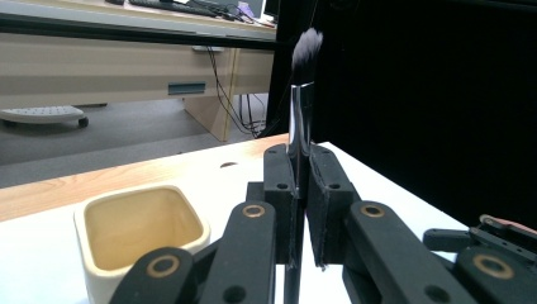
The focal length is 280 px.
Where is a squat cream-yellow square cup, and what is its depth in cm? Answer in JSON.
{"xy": [133, 221], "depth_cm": 23.8}
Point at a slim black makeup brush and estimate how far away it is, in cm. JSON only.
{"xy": [296, 142], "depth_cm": 9.4}
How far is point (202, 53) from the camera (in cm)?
144.3
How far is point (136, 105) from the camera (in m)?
2.063
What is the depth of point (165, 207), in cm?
24.8
